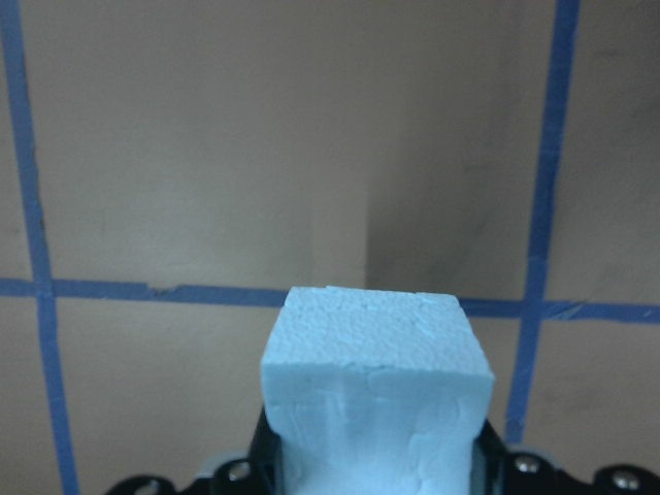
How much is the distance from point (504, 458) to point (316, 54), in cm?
Close to 17.3 cm.

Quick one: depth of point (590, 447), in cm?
It's roughly 25.3 cm from the lens.

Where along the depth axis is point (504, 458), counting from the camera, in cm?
Approximately 11.0 cm.

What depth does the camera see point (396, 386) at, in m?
Estimated at 0.129 m.

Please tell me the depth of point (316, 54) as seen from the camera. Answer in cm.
It's about 21.0 cm away.

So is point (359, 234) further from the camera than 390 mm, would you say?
No

